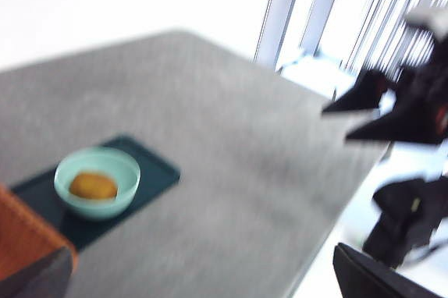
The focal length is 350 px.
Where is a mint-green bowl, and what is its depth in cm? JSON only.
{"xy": [114, 163], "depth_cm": 58.4}
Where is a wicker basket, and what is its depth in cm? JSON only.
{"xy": [12, 237], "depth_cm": 45.5}
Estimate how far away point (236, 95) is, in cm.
93.1
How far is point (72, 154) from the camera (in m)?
0.645
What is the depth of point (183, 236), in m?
0.540
